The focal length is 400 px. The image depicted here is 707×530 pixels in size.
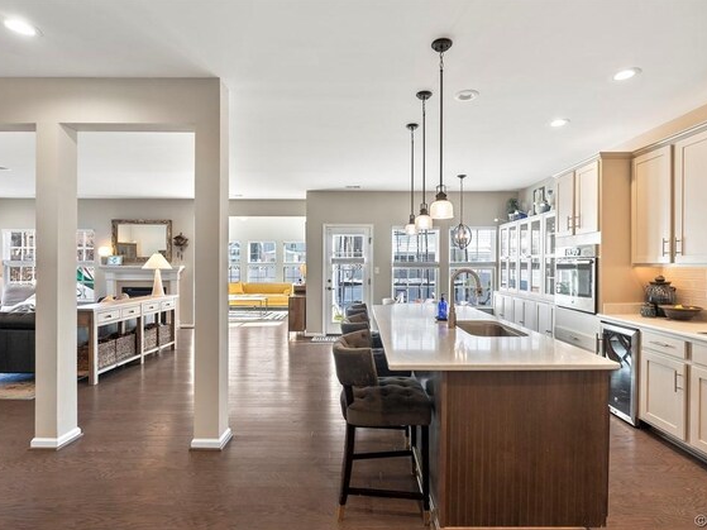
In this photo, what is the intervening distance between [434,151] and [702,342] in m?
3.01

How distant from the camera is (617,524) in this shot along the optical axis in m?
1.99

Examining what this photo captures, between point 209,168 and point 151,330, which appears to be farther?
point 151,330

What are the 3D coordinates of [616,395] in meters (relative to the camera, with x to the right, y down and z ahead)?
(2.29, 1.13, 3.35)

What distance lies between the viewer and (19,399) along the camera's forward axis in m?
3.93

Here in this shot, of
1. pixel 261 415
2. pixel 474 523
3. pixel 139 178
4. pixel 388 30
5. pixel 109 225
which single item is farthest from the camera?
pixel 109 225

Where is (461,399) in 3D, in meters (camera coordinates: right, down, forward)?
(0.51, 0.63, 1.85)

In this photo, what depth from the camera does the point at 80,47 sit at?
2505mm

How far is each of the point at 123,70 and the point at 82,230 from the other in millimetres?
6768

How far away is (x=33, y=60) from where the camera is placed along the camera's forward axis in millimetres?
2669

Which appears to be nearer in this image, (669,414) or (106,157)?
(669,414)

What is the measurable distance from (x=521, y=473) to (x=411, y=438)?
37.2 inches

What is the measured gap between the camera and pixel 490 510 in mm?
1837

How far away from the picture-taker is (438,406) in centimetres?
193

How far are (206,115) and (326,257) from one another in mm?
4411

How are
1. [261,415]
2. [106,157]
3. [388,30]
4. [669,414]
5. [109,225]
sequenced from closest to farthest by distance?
[388,30] → [669,414] → [261,415] → [106,157] → [109,225]

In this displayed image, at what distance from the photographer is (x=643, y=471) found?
8.13ft

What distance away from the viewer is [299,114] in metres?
3.50

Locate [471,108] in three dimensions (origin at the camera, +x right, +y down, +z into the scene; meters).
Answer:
(0.99, -1.31, 3.29)

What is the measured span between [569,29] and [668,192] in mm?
1790

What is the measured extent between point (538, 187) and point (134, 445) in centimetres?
604

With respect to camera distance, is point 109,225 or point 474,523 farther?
point 109,225

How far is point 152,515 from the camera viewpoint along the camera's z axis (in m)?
2.14
